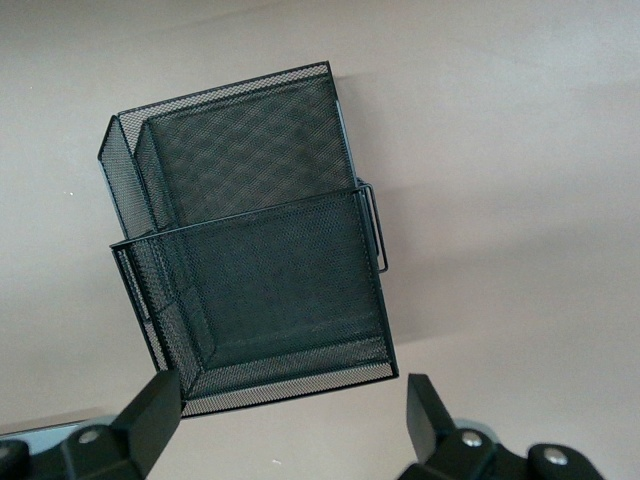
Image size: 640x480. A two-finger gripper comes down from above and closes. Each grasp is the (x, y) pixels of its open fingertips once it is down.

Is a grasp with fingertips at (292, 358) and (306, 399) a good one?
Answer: Yes

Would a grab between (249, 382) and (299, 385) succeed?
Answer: No

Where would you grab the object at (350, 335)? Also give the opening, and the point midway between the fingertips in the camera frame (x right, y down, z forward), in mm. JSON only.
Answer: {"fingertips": [[225, 194], [238, 235]], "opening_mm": 44, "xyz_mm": [-91, -27, 389]}

